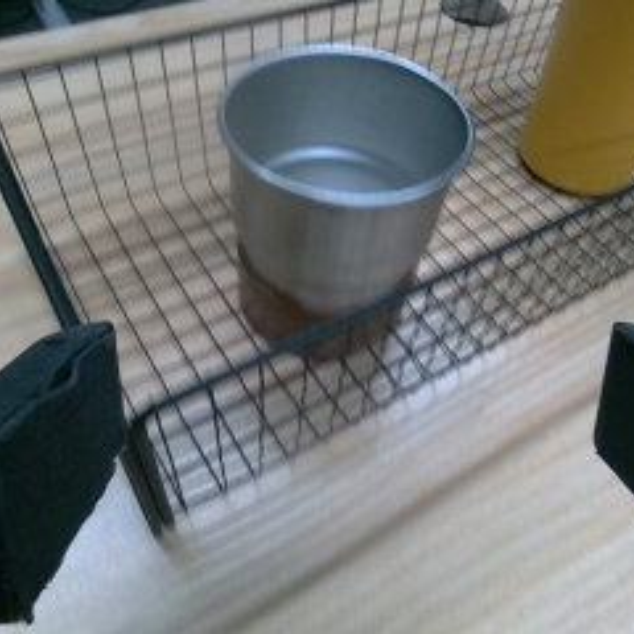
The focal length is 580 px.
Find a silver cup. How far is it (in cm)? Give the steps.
Location: (344, 125)
Opposite edges: (269, 284), (381, 54)
Apparent span = √((381 - 269)² + (284 - 54)²) = 256 px
Physical span ≈ 8.9 cm
Depth = focal length · physical span / apparent span = 580 · 8.9 / 256 = 20.2 cm
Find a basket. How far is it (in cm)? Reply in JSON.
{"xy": [93, 125], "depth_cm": 29.9}
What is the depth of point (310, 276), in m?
0.180
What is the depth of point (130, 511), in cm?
18.5
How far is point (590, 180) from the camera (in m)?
0.278
